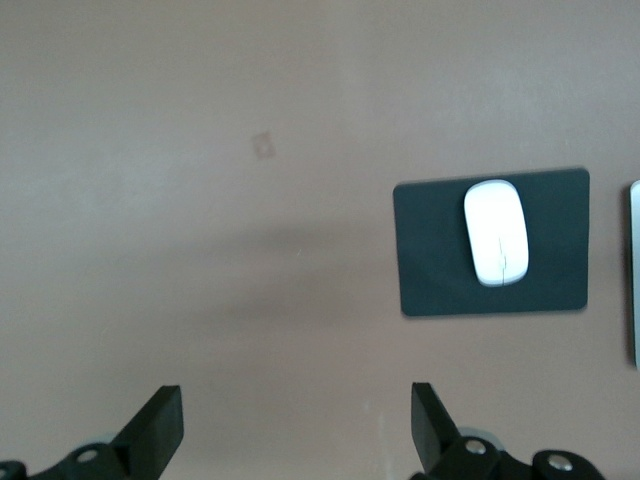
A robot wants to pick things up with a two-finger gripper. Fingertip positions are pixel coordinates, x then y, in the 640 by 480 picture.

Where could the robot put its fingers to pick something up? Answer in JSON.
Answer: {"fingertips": [[458, 238], [531, 225]]}

